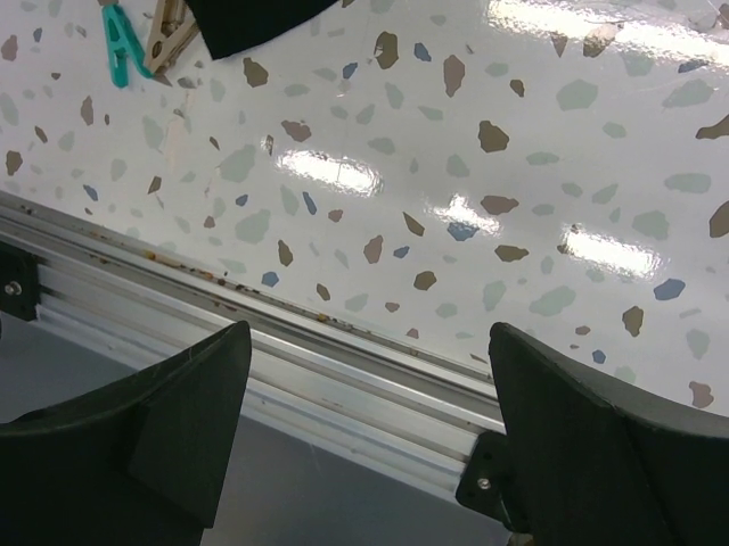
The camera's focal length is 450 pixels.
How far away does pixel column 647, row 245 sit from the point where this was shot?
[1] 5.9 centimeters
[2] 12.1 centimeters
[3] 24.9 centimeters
[3]
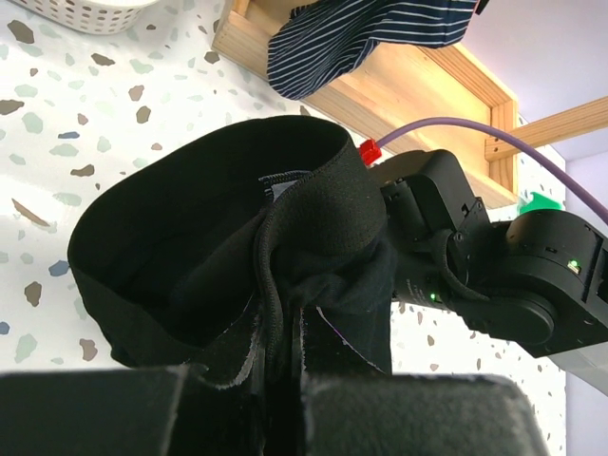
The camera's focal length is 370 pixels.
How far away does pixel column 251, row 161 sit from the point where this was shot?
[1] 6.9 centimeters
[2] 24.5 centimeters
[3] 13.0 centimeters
[3]
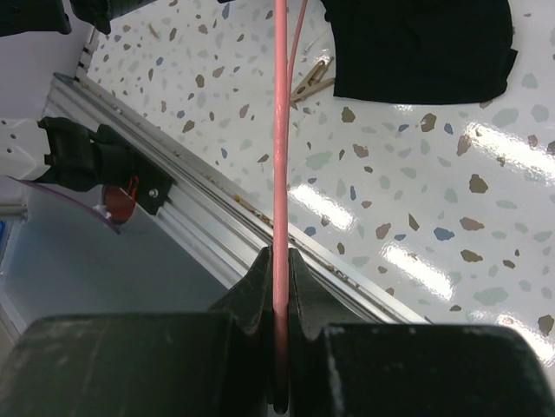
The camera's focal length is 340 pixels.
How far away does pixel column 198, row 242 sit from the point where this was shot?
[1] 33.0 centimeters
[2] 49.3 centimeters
[2]
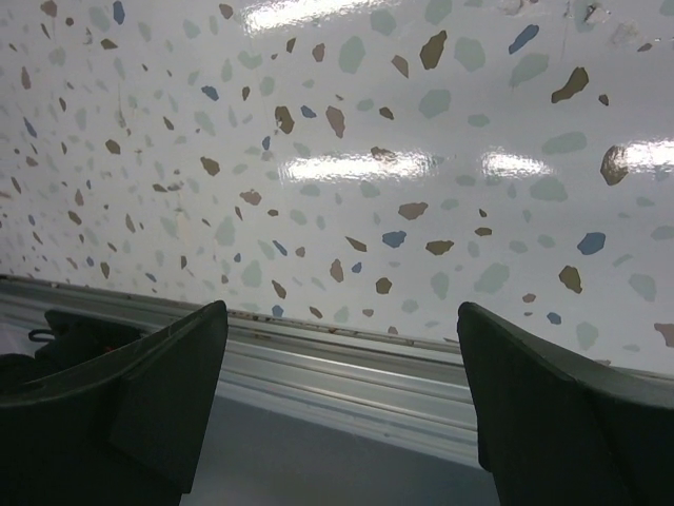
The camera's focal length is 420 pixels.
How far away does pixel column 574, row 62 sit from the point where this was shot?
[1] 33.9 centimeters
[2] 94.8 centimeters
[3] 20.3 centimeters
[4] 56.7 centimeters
[3]
